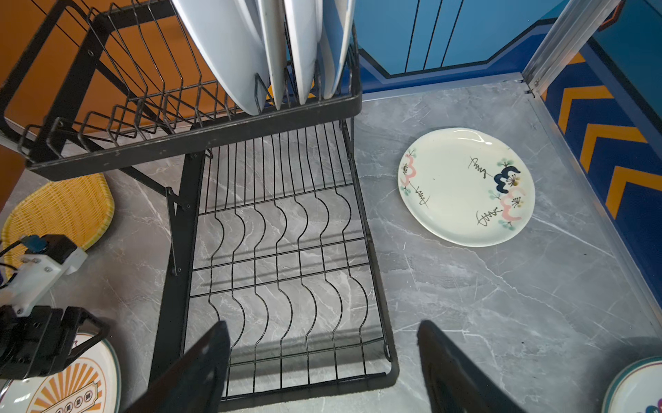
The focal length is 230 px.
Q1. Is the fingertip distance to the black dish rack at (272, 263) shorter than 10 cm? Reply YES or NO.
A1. NO

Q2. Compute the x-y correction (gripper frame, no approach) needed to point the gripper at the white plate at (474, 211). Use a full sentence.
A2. The in-plane displacement from the gripper axis to the white plate at (474, 211) amounts to 24.0 cm right and 9.0 cm down.

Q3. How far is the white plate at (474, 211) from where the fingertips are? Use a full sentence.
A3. The gap between the jaw tips and the white plate at (474, 211) is about 35.9 cm.

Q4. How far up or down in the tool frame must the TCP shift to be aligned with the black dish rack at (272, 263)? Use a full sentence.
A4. In gripper coordinates, the vertical correction needed to align with the black dish rack at (272, 263) is 16.8 cm down.

